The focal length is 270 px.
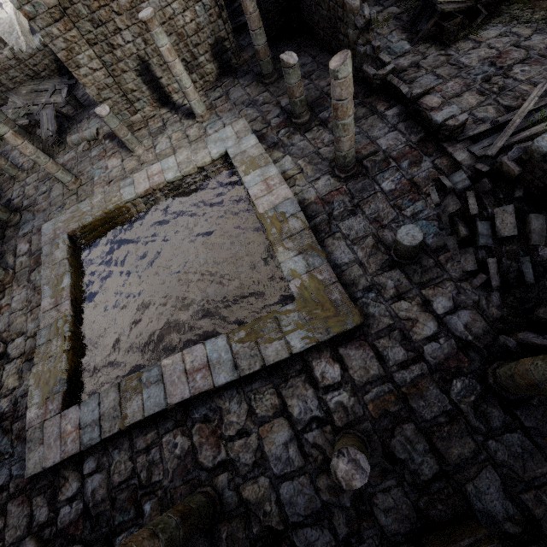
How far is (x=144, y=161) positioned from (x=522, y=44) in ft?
48.6

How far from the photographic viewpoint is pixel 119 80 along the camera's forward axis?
12.8m

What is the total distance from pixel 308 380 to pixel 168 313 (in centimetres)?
500

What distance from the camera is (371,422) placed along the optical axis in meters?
5.92

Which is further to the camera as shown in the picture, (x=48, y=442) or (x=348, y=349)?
(x=48, y=442)

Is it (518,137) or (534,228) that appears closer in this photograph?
(534,228)

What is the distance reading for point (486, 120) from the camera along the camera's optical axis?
8.28m

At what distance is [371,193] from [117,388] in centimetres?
922

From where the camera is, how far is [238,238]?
30.8ft

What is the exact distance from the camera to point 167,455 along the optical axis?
6.74 meters

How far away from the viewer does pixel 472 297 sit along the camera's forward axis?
6.41 meters

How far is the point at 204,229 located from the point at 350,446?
26.8 ft

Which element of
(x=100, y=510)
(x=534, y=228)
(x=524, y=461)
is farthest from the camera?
(x=100, y=510)

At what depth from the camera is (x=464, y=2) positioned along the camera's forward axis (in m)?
10.2

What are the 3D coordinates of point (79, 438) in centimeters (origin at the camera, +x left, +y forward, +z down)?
(522, 734, 444)

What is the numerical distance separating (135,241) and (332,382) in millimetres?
8965

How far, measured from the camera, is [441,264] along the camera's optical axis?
6.91m

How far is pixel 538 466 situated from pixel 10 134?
59.5ft

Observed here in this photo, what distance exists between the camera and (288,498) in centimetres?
576

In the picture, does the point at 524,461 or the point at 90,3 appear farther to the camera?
the point at 90,3

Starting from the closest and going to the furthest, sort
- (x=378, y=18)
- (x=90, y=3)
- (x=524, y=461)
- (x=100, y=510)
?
(x=524, y=461) < (x=100, y=510) < (x=90, y=3) < (x=378, y=18)

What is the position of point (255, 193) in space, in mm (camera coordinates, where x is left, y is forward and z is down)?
(590, 9203, -2689)

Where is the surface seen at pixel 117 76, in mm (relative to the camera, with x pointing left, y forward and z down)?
(7182, 12594, -9071)
